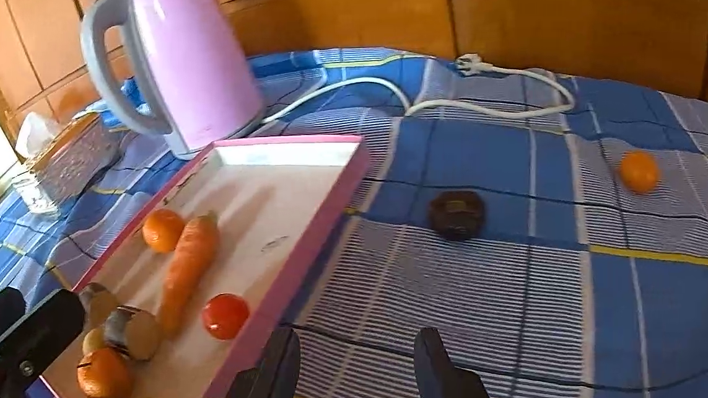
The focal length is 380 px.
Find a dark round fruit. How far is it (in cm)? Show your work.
Location: (458, 212)
Opposite edges: (427, 216), (486, 216)
Apparent size = 486 - 427 = 59 px
Actual size: about 4.2 cm
Distance = focal length * actual size / apparent size = 380 * 4.2 / 59 = 27.1 cm
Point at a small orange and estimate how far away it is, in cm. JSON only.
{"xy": [638, 170], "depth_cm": 24.8}
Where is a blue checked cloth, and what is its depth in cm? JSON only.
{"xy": [550, 330], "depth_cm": 19.3}
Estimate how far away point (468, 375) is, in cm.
9.0
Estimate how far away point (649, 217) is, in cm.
23.6
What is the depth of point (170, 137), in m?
0.420
